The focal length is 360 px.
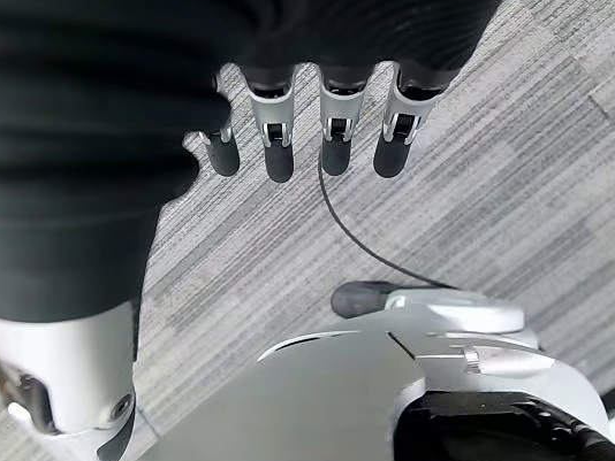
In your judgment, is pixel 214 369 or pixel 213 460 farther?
pixel 214 369

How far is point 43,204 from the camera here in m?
0.05

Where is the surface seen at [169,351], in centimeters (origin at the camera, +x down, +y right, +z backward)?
(22.6, -25.7, -64.5)

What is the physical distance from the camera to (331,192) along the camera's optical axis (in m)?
0.63

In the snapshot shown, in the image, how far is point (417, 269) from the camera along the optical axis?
0.61 m

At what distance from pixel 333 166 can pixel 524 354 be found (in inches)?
5.44

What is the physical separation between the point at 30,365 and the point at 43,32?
0.06 meters

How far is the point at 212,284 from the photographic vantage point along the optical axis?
0.64m

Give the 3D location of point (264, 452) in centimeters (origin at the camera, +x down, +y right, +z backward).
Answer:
(3.8, -0.7, -5.9)

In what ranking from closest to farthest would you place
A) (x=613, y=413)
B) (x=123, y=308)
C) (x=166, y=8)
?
(x=166, y=8) < (x=123, y=308) < (x=613, y=413)

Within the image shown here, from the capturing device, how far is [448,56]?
3.78 inches

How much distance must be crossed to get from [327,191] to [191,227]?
0.25 m

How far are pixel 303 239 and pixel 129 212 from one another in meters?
0.57

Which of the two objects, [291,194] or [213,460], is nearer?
[213,460]

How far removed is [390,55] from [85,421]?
10.6 cm

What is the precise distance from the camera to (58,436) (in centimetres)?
7.1

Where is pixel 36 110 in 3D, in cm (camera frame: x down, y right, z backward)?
(-1.5, -3.4, -4.3)

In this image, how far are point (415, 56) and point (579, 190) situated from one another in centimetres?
61.7

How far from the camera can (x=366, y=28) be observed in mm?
74

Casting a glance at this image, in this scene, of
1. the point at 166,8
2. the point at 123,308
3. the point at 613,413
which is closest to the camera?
the point at 166,8

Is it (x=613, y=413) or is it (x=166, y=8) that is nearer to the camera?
(x=166, y=8)

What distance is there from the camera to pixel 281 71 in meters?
0.11

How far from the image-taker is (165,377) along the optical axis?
64.4 centimetres
